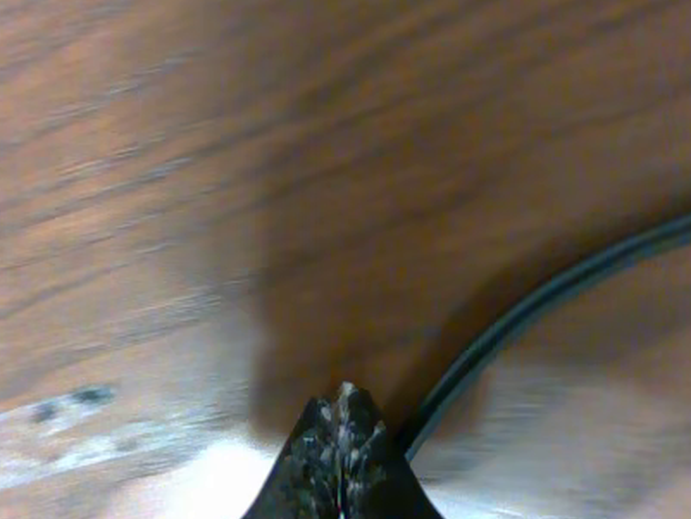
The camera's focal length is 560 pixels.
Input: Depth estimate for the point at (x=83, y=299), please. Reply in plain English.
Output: Seen from the camera, the point at (x=83, y=299) lies at a depth of 104 millimetres.
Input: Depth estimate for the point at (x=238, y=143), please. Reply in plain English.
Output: Seen from the camera, the point at (x=238, y=143) lies at a depth of 95 millimetres.
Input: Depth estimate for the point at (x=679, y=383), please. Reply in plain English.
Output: Seen from the camera, the point at (x=679, y=383) lies at a depth of 94 millimetres.
